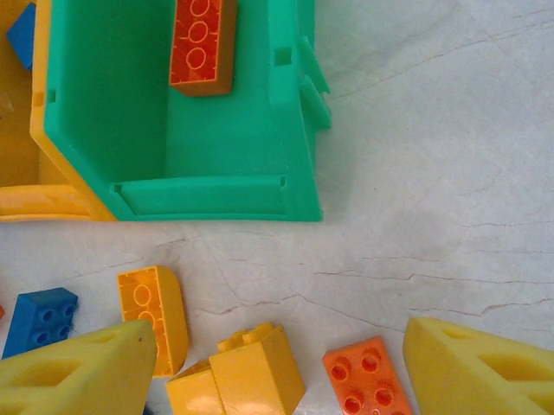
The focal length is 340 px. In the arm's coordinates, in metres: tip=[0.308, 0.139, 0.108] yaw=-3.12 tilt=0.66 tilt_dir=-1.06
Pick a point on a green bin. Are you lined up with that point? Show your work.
Green bin: at (216, 186)
Spot straight below the gripper: (339, 291)
Offset right in the picture ≈ -0.048 m
Offset up in the picture ≈ 0.053 m
Picture right, in the arm's axes = (cos(yaw), sin(yaw)) = (cos(-3.12), sin(-3.12)) = (-1.000, -0.022)
Picture up, in the arm's axes = (-sin(yaw), cos(yaw)) = (0.022, -1.000)
Move = offset right · picture right + offset up · picture up = -0.048 · (-1.000, -0.022) + 0.053 · (0.022, -1.000) = (0.049, -0.052) m
Target = tip + move = (0.308, 0.139) + (0.049, -0.052) = (0.357, 0.087) m
Distance to move = √(0.049² + (-0.052)²) = 0.071 m
Lined up (within 0.02 m)? 0.071 ≥ 0.02, so no
